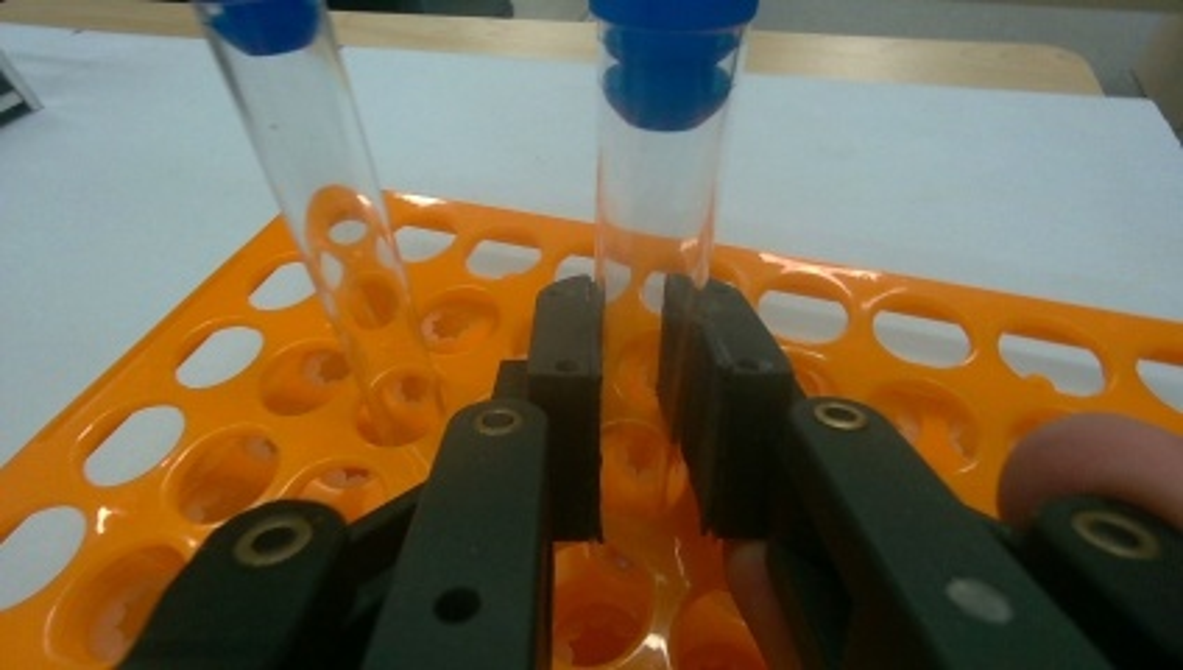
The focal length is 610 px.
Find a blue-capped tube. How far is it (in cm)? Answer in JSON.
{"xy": [269, 34], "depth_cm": 7.0}
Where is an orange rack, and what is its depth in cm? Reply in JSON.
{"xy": [258, 436], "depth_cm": 11.1}
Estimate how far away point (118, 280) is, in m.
0.221
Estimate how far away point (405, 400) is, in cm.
10.7
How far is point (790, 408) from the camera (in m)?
0.073
